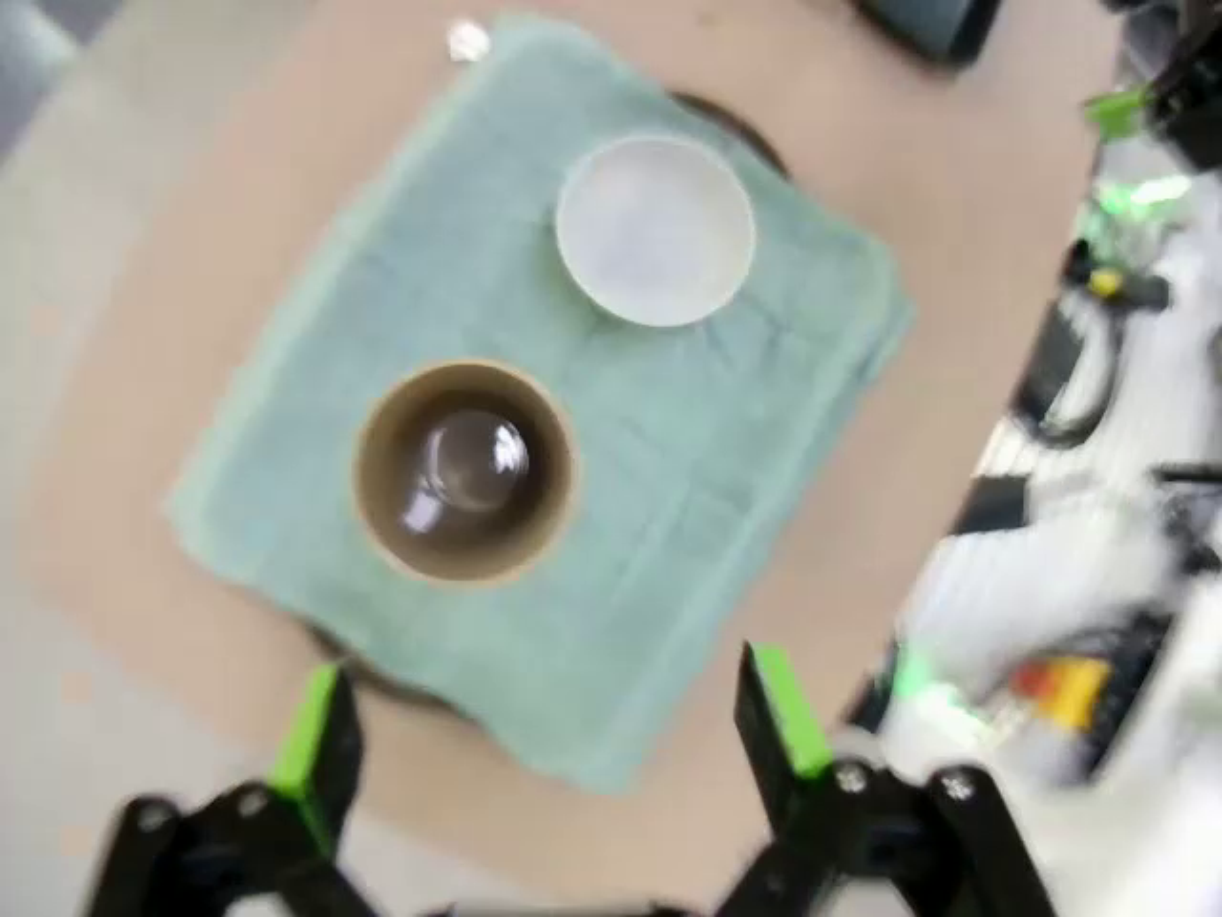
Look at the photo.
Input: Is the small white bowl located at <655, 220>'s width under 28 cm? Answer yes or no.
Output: Yes
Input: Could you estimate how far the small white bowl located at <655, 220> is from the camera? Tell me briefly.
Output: The z-distance from the camera to the small white bowl located at <655, 220> is 38.8 cm.
